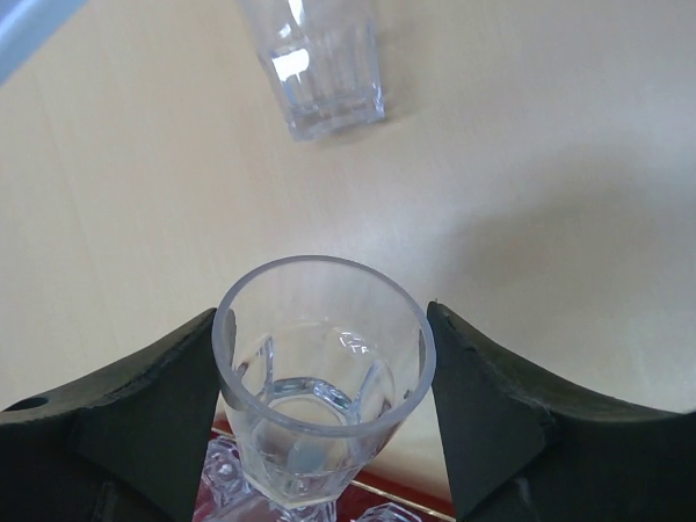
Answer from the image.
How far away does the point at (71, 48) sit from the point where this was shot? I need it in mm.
About 348 mm.
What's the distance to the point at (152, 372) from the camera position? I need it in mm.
The depth is 91 mm.
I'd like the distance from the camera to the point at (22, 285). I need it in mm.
The point at (22, 285) sits about 441 mm away.
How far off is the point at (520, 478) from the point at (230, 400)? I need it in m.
About 0.078 m.
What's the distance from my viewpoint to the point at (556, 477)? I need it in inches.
It's about 2.3 in away.
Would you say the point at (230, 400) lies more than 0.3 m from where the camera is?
No.
